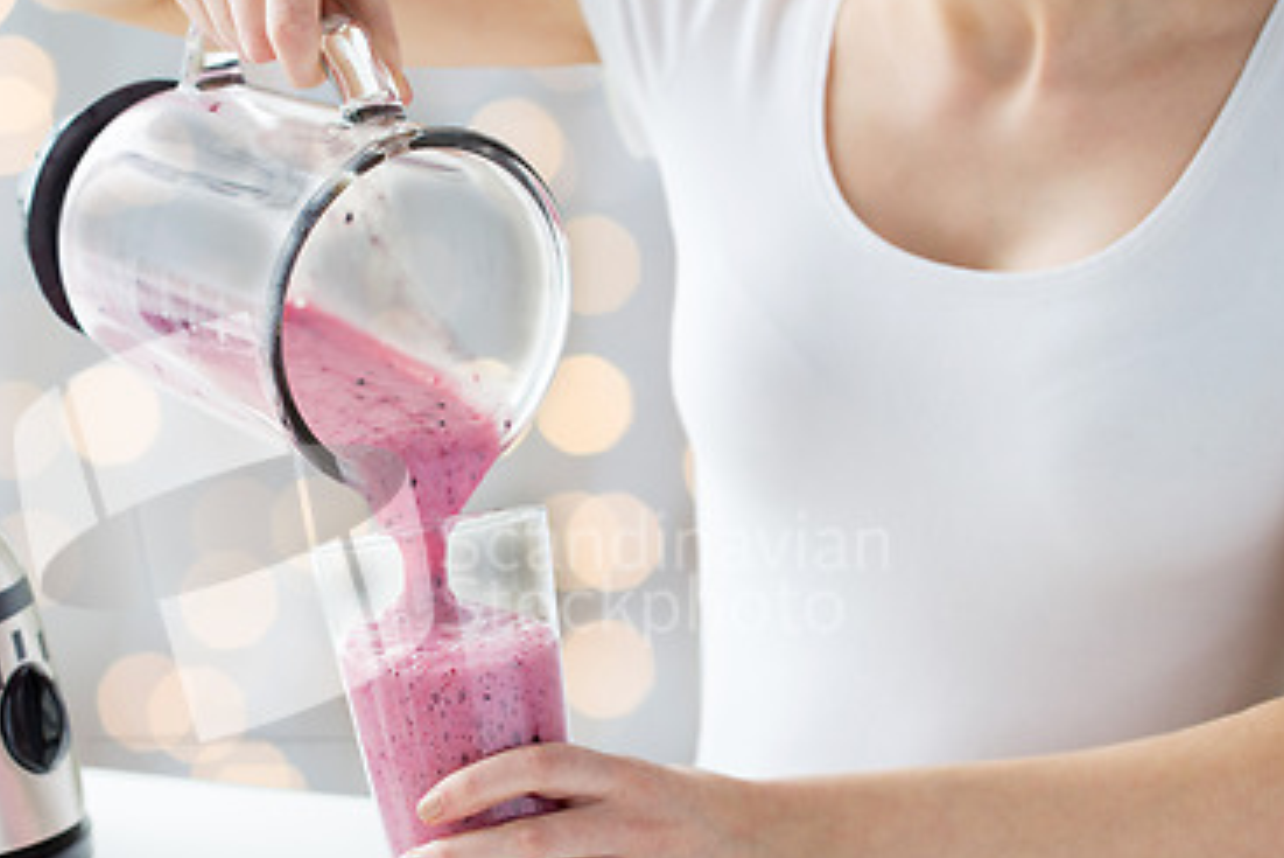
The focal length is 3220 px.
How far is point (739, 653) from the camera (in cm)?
161.6
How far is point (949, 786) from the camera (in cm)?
129.5
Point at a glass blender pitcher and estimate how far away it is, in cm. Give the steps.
Pixel: (299, 243)
Opposite edges: (26, 187), (565, 299)
Apparent span = √((565 − 26)² + (299 − 187)²) = 551 px
Actual span ≈ 20.6 cm
Distance from the camera = focal length × actual span ÷ apparent span = 3220 × 20.6 ÷ 551 = 120.4 cm
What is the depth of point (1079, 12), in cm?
148.9
